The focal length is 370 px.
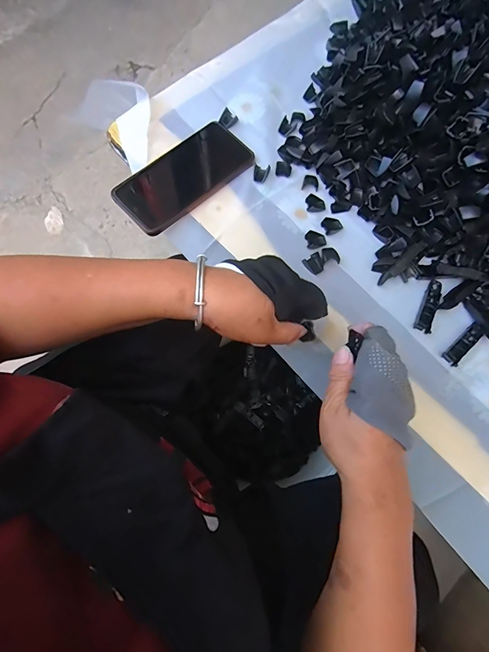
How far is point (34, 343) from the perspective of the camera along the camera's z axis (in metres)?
0.297

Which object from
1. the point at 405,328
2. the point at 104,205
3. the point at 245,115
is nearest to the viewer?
the point at 405,328

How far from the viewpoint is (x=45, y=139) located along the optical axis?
3.287ft

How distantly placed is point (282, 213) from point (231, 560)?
1.141ft

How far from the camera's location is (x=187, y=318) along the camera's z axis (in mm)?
301

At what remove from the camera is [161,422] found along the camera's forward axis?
17.13 inches

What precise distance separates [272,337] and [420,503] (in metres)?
0.235

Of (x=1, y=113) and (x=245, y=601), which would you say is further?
(x=1, y=113)

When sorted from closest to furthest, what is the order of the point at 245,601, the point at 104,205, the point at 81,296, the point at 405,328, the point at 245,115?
1. the point at 245,601
2. the point at 81,296
3. the point at 405,328
4. the point at 245,115
5. the point at 104,205

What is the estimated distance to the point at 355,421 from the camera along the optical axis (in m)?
0.281

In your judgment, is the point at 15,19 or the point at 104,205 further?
the point at 15,19

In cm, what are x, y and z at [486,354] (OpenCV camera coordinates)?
(25.6, 3.1, 38.9)

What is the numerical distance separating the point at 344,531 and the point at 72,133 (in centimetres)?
110.7

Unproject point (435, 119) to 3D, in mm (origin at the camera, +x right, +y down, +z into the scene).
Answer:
(208, -225, 399)

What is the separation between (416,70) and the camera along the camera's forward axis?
0.411 m

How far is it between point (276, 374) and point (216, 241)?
0.990ft

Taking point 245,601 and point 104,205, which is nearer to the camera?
point 245,601

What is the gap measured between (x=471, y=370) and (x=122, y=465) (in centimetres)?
35.2

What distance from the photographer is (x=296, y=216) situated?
0.434 m

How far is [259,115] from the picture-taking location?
47.6 cm

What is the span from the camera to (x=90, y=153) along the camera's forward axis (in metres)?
0.981

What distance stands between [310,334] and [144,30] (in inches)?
48.79

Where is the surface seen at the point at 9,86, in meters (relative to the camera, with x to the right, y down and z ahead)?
(-0.654, -0.668, 1.021)
